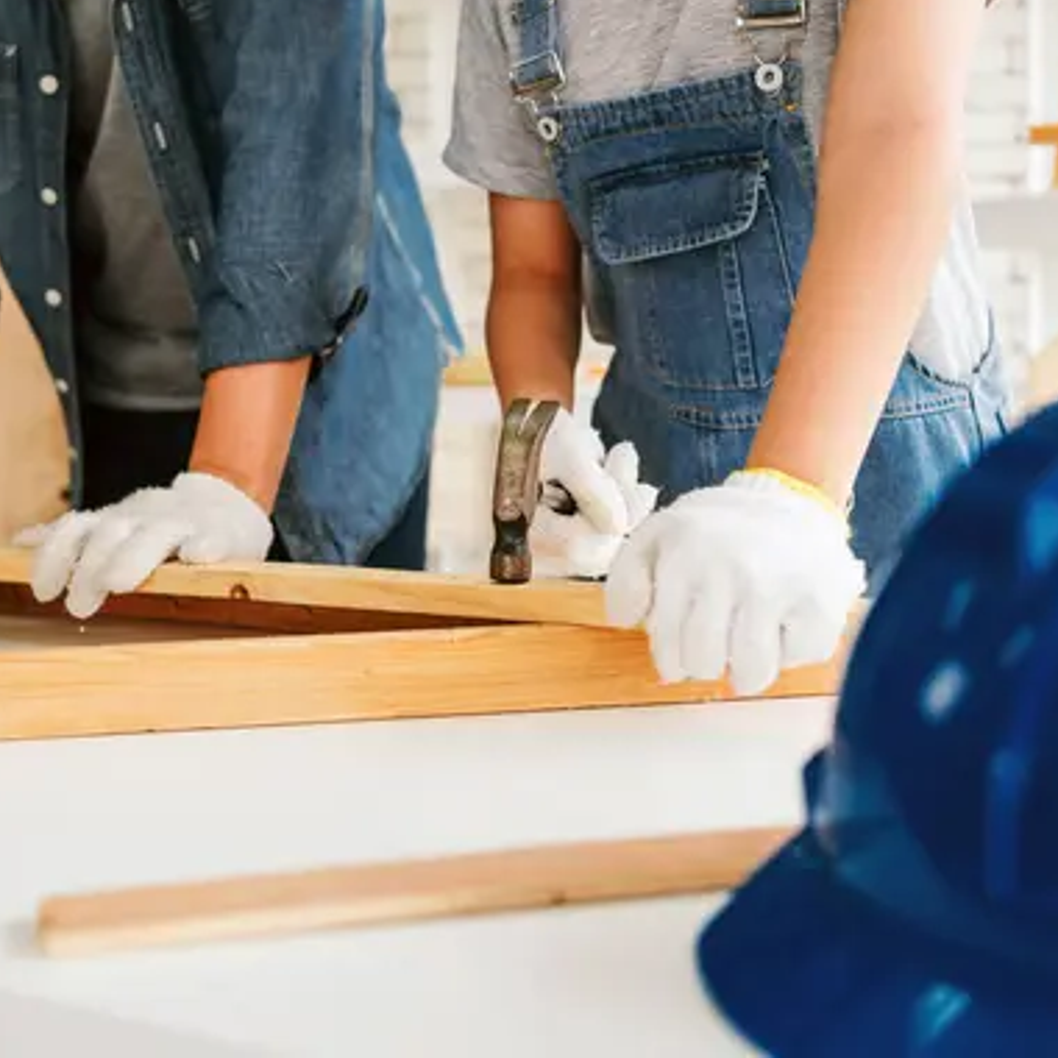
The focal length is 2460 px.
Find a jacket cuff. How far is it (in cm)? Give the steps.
Position in the image: (271, 324)
Opposite edges: (201, 332), (360, 310)
Size in pixels = sqrt((360 - 201)^2 + (332 - 310)^2) = 161 px
Actual size ≈ 10.7 cm
Depth = focal length * actual size / size in pixels = 2460 * 10.7 / 161 = 163.5 cm
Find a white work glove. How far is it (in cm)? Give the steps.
Position in the image: (739, 583)
Opposite edges: (608, 602), (861, 563)
Size in pixels = sqrt((861 - 608)^2 + (602 - 563)^2) = 256 px
Actual size ≈ 12.4 cm
Depth = focal length * actual size / size in pixels = 2460 * 12.4 / 256 = 119.2 cm
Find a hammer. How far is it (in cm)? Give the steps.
Position in the image: (522, 488)
Opposite edges: (510, 583), (533, 402)
Size in pixels = sqrt((533 - 510)^2 + (583 - 402)^2) = 182 px
Actual size ≈ 9.8 cm
Depth = focal length * actual size / size in pixels = 2460 * 9.8 / 182 = 132.5 cm
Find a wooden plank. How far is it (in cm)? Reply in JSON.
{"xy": [212, 683], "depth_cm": 125.4}
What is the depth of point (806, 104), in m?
1.515
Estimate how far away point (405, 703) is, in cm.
127.1
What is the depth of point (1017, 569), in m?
0.860
